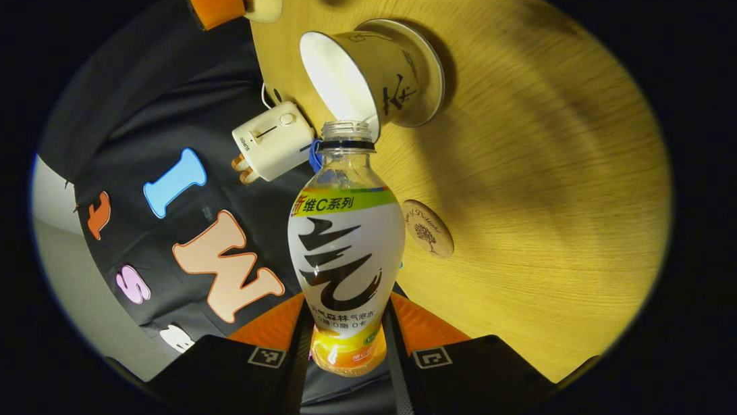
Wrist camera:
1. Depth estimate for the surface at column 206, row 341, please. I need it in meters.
It's 0.053 meters away.
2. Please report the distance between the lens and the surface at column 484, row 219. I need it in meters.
Estimated at 0.167 meters.
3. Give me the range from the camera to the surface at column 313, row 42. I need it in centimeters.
Its depth is about 8.9 centimeters.
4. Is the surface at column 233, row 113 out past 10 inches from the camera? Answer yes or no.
yes
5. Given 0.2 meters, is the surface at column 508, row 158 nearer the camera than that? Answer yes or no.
yes
